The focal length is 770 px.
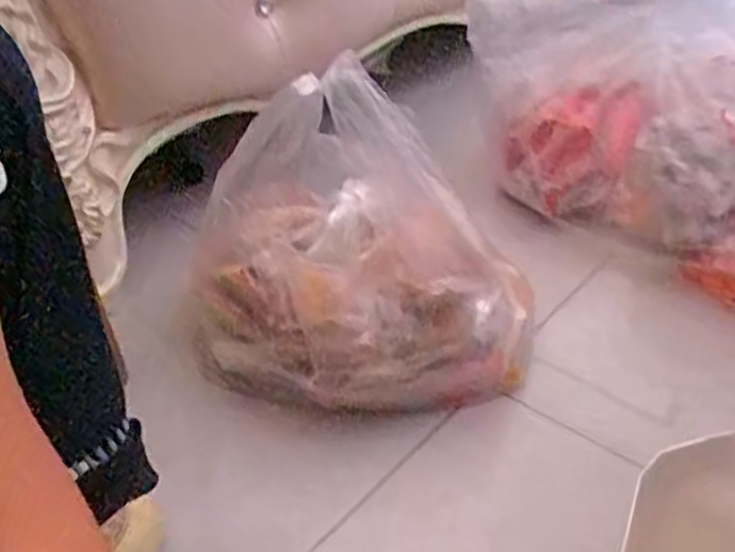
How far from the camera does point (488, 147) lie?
2.924 feet

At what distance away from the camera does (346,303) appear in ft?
1.924

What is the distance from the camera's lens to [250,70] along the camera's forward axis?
80.5cm

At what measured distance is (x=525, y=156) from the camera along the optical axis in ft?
2.828

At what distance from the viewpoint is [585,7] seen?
86.8 cm

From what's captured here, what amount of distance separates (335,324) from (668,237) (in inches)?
15.99

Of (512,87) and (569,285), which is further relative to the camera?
(569,285)

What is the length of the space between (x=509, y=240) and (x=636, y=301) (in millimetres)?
163

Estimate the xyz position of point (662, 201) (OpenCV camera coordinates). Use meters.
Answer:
(0.299, -0.075, 0.786)

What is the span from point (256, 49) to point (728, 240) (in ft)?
1.663

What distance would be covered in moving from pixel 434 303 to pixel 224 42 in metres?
0.381

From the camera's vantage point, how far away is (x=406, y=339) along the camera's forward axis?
0.586 m

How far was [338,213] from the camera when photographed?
2.106ft

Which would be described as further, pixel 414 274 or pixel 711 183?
pixel 711 183

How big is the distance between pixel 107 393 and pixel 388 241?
314 mm

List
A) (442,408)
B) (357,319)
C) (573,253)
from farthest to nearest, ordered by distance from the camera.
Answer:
(573,253), (442,408), (357,319)

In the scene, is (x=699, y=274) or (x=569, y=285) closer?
(x=699, y=274)

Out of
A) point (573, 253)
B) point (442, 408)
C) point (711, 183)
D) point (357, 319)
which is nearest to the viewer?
point (357, 319)

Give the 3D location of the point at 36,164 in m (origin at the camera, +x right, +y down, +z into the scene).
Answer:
(-0.141, -0.047, 0.330)

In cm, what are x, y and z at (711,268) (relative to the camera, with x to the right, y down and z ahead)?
(34.3, -0.8, 77.3)

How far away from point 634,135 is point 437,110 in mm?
252

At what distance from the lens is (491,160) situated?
0.900 m

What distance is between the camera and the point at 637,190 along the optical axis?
2.616ft
